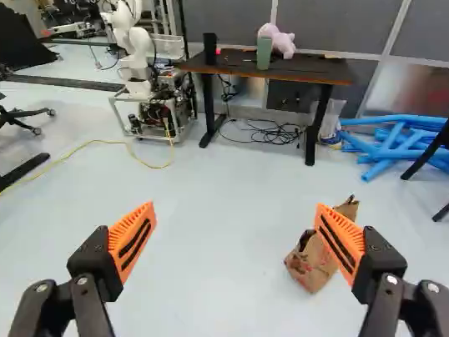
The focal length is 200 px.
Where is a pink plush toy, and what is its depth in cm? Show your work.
Pixel: (279, 41)
Opposite edges: (260, 27), (295, 49)
Span in the image = √((295 − 260)² + (49 − 27)²) = 41 px
Actual span ≈ 28.5 cm
Distance = focal length × actual span ÷ span in the image = 200 × 28.5 ÷ 41 = 139.0 cm
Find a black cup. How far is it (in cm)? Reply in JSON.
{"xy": [210, 49], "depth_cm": 127.0}
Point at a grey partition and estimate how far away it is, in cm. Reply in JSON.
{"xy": [328, 8], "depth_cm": 138.3}
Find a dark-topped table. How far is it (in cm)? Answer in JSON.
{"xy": [311, 71], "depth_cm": 122.5}
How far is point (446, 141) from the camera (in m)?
1.105
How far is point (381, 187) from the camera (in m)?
1.350
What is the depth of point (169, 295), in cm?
87.1
